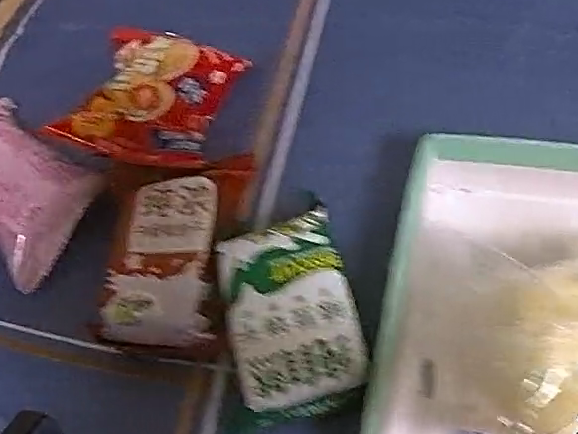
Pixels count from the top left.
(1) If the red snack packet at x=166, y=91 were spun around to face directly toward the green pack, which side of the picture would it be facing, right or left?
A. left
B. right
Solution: B
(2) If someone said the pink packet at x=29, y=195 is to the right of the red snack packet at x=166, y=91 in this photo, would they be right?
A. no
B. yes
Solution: A
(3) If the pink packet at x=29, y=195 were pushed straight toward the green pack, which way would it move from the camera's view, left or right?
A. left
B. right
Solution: B
